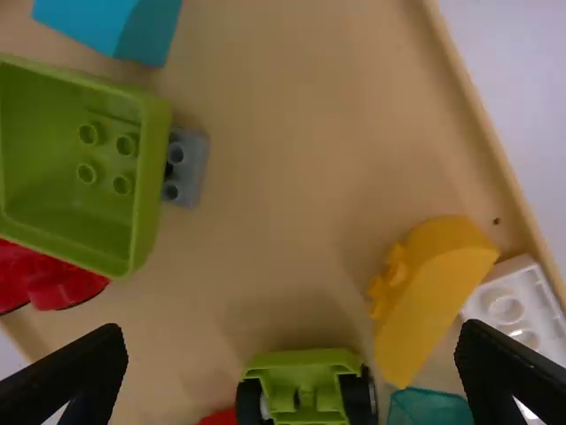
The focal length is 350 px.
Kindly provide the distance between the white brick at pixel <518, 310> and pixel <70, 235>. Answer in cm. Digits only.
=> 17.1
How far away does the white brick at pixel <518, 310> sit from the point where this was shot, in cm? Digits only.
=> 12.7
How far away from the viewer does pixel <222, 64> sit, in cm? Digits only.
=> 13.9
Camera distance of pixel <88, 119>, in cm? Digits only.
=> 13.6
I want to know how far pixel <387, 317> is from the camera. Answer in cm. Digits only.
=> 12.4
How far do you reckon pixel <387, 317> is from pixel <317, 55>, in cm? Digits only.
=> 10.0
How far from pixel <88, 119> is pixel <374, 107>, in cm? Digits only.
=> 11.1
